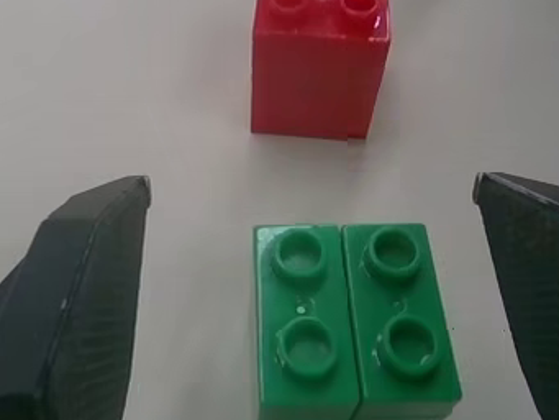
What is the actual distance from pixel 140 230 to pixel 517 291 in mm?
60

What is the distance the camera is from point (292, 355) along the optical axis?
108 millimetres

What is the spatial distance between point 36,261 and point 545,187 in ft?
0.234

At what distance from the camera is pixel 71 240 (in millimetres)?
74

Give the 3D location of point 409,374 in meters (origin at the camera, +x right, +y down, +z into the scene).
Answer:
(0.020, 0.025, 0.102)

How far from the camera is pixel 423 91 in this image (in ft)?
0.576

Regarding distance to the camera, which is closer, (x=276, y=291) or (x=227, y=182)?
(x=276, y=291)

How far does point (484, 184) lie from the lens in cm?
11.1

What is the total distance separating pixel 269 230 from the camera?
0.120m

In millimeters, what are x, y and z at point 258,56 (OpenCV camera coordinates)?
(-5, -36, 147)

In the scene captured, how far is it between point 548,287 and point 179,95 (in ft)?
0.380

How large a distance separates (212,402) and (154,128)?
2.89 inches

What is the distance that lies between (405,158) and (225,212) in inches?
1.86

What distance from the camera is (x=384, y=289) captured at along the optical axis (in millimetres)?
112

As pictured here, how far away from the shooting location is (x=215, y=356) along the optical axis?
13.5cm

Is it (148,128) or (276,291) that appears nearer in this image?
(276,291)

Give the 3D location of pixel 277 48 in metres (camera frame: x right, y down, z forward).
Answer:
(0.000, -0.037, 0.145)

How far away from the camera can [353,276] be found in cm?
11.4

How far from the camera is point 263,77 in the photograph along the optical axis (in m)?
0.152
